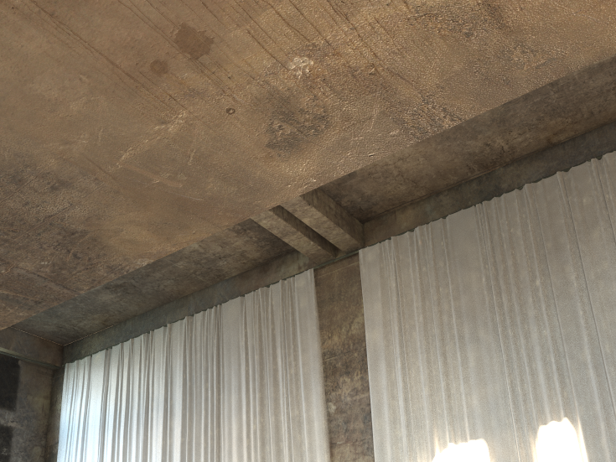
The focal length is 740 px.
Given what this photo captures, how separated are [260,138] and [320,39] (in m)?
0.74

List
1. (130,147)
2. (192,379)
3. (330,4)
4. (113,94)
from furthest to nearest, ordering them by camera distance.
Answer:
(192,379)
(130,147)
(113,94)
(330,4)

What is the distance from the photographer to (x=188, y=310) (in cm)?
1700

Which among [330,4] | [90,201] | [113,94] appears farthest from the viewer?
[90,201]

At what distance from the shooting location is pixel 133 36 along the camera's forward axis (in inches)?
137

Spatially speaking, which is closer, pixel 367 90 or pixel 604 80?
pixel 367 90

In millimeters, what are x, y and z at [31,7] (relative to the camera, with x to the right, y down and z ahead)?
(-1147, -910, 3339)

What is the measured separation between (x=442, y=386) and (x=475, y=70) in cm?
914

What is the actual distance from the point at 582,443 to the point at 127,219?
8358 millimetres

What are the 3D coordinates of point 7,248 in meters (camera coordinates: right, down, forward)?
(-1.93, 0.13, 4.91)

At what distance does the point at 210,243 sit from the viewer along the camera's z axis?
15386mm

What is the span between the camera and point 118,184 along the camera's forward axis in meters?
4.38

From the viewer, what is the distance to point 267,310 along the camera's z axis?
15.3 metres

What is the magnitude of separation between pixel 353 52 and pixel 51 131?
160 cm

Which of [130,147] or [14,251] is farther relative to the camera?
[14,251]

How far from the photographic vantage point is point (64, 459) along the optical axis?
56.2 ft

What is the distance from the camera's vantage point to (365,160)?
4271 mm

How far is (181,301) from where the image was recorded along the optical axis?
680 inches

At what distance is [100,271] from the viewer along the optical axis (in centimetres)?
520

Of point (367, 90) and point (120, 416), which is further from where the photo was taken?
point (120, 416)

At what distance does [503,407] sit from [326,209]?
492 centimetres

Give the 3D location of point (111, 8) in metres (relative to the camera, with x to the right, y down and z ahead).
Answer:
(-0.82, -0.92, 3.35)

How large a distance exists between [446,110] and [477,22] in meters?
0.57
